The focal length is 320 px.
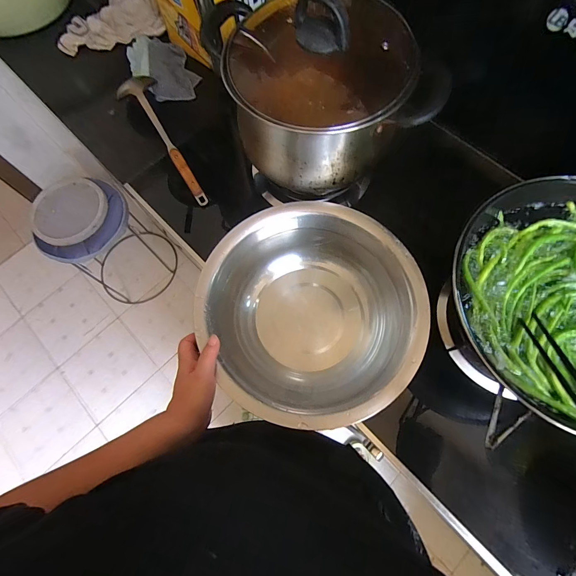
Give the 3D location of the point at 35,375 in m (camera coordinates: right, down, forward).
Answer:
(-1.093, 0.377, 1.371)

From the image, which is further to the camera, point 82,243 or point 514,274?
point 82,243

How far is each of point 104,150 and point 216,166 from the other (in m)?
0.455

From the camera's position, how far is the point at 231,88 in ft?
1.360

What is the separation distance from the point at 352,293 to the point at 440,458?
0.429 metres

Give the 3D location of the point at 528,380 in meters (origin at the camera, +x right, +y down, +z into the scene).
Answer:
(0.275, 0.106, 0.364)

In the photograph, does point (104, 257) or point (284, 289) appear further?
point (104, 257)

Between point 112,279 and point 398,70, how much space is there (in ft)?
4.742

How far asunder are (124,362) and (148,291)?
320 millimetres

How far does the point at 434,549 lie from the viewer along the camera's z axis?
3.406ft

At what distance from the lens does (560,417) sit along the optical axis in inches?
13.61

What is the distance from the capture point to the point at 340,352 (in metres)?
0.493

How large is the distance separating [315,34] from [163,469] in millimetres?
536

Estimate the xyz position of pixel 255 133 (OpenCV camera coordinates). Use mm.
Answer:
(-48, -227, 466)

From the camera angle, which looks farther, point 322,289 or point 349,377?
point 322,289

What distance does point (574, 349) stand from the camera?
0.376 metres

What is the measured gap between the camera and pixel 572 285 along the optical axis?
1.322 feet

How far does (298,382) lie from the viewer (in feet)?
1.456

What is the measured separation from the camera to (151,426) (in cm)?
35.5

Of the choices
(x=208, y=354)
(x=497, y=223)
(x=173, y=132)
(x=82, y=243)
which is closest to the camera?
(x=208, y=354)

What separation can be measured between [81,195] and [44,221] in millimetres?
138

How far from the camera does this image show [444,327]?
500mm

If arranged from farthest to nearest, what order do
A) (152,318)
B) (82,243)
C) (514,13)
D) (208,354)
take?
1. (152,318)
2. (82,243)
3. (514,13)
4. (208,354)
